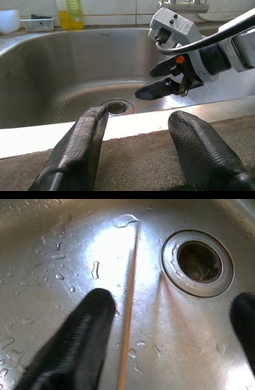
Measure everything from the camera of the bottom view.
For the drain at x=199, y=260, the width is 10.0 cm.
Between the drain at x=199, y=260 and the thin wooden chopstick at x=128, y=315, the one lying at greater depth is the drain.
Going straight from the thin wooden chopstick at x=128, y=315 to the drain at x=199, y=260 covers 12.2 cm.
